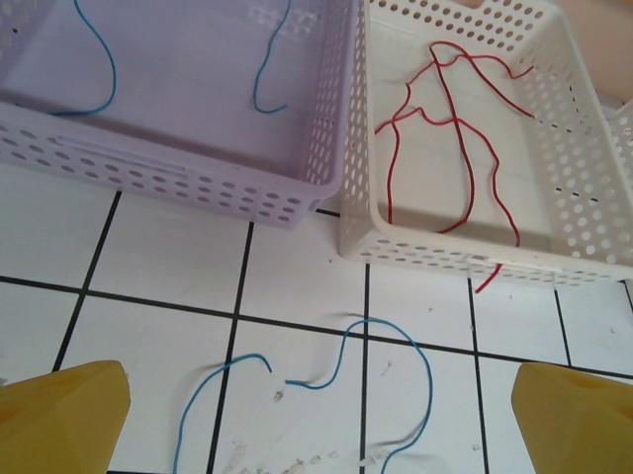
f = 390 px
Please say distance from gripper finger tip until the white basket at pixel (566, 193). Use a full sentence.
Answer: The straight-line distance between the gripper tips and the white basket at pixel (566, 193) is 403 mm.
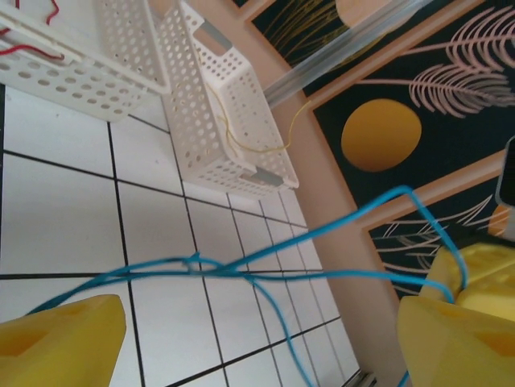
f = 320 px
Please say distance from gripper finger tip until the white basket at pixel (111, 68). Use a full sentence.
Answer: The straight-line distance between the gripper tips and the white basket at pixel (111, 68) is 260 mm.
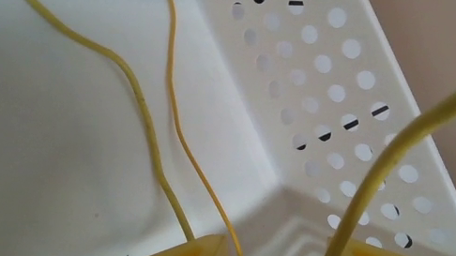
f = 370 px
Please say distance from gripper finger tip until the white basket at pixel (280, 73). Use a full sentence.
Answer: The straight-line distance between the gripper tips and the white basket is 105 mm.
